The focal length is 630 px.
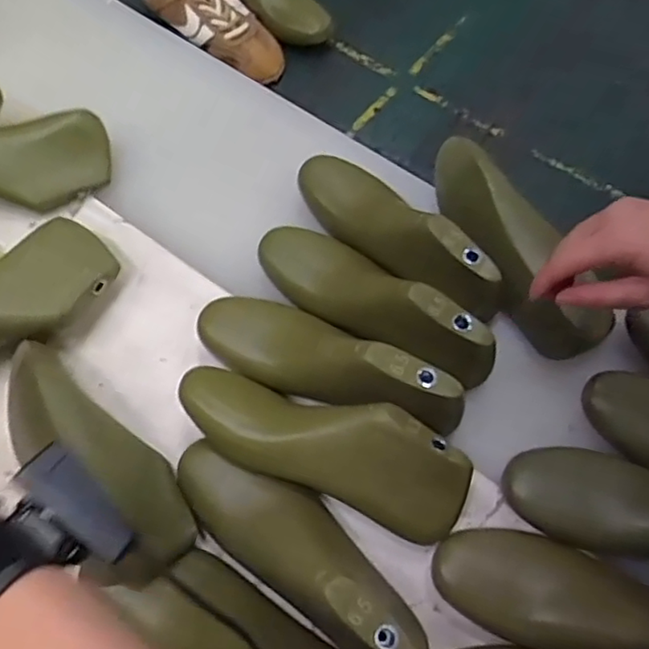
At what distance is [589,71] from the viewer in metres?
0.841

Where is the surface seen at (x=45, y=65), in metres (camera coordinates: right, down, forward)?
(-0.348, -0.323, 0.788)

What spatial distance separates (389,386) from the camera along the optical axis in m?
0.486

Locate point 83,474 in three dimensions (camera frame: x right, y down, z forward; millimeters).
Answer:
(-128, 80, 336)

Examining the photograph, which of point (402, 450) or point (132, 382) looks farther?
point (132, 382)

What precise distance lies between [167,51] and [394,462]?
584 mm

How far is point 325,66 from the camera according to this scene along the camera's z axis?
813mm

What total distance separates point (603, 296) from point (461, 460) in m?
0.151

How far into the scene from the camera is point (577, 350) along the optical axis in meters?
0.559

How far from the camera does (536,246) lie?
563mm

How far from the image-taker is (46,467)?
330mm

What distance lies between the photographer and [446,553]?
19.52 inches

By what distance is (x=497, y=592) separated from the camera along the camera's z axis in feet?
1.566

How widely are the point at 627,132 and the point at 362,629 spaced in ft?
2.270

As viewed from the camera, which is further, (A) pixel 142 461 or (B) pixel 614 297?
(A) pixel 142 461

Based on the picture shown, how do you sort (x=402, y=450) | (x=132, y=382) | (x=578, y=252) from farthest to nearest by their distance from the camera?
(x=132, y=382)
(x=402, y=450)
(x=578, y=252)

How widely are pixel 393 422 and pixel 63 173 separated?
1.361ft

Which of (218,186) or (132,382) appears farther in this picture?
(218,186)

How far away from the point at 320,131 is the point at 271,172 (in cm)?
7.3

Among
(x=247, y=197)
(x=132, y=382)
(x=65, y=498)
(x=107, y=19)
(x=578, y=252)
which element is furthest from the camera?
(x=107, y=19)

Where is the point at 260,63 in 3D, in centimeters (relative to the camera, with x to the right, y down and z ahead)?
(-8.0, -32.5, 78.8)

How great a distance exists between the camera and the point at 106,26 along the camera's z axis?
792 mm

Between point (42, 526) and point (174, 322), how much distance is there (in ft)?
0.950
